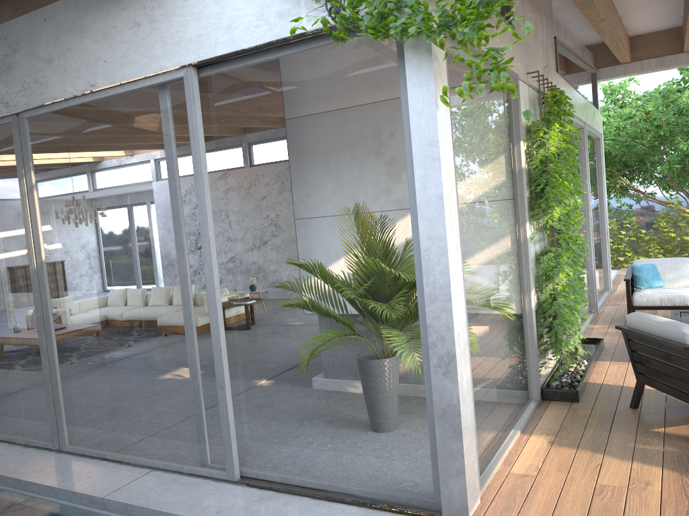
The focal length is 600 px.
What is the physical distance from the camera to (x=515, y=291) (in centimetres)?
450

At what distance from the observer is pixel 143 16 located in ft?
12.8

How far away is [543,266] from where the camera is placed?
196 inches

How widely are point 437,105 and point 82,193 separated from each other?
2.79 metres

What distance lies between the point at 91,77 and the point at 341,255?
2284 mm

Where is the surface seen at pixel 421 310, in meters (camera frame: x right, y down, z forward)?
(0.42, 0.29, 3.27)

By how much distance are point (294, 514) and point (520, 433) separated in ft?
5.80

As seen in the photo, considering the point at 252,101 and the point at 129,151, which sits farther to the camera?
the point at 129,151

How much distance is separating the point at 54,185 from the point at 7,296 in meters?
1.16

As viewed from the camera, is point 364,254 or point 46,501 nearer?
point 364,254

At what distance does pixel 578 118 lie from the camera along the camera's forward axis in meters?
7.64

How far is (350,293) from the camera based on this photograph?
3490mm

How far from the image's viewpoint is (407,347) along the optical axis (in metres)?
3.35

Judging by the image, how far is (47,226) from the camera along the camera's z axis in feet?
15.2

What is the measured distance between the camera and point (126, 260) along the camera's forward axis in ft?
14.0

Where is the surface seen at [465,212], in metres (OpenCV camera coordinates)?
(0.72, -0.27, 3.54)

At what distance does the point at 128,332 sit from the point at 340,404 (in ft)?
5.68

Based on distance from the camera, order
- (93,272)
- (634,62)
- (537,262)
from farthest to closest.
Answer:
(634,62), (537,262), (93,272)

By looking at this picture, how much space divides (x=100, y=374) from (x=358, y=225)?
2.47 meters

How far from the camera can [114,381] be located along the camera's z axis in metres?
4.46

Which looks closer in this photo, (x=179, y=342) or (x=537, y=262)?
(x=179, y=342)

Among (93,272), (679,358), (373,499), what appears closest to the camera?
(373,499)

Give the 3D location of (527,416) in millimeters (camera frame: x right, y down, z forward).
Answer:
(1390, 1206, 4523)
